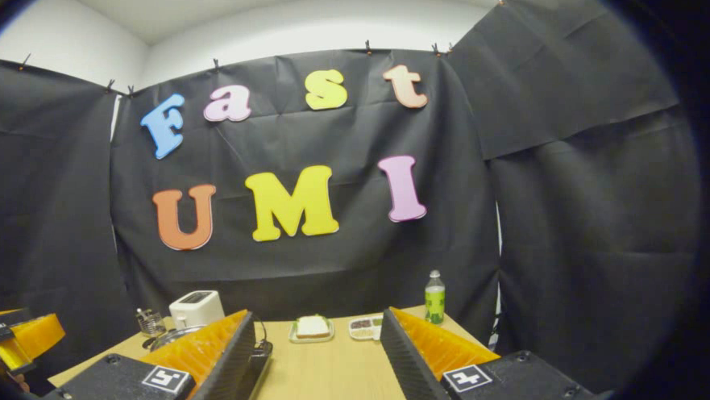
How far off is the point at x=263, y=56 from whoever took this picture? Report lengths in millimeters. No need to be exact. around 1179 mm
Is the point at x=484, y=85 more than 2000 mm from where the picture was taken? no
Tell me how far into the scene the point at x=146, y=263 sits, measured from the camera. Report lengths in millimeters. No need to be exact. around 842 mm
